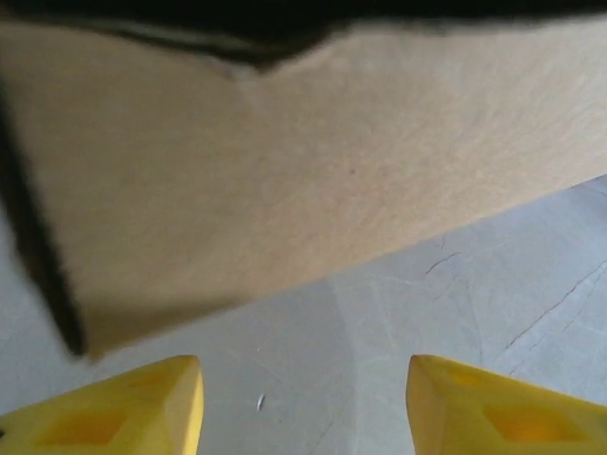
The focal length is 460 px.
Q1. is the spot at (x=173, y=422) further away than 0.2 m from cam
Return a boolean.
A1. false

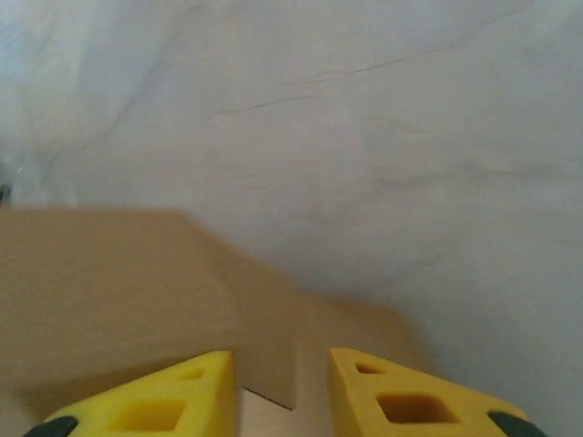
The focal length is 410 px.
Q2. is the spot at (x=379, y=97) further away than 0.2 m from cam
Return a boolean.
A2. false

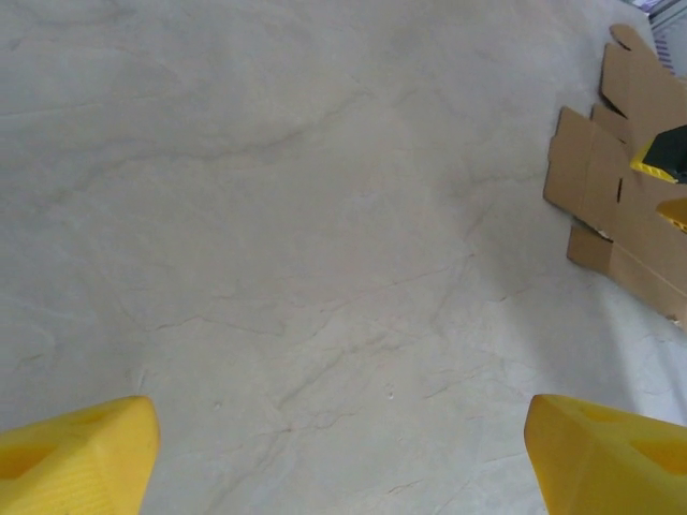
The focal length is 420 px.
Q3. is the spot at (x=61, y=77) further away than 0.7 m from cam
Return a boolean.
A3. false

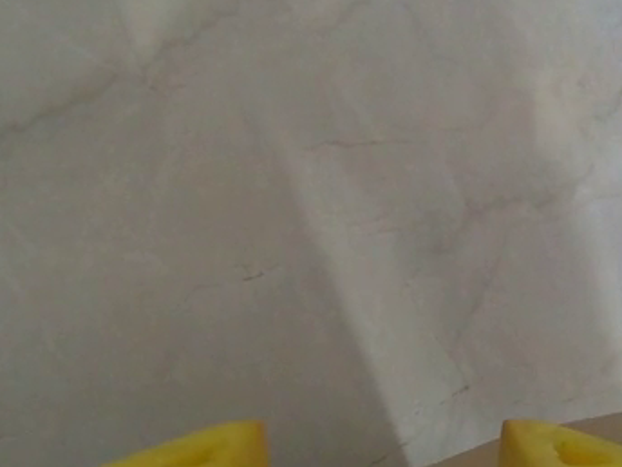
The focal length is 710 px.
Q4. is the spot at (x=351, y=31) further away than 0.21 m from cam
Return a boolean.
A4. true

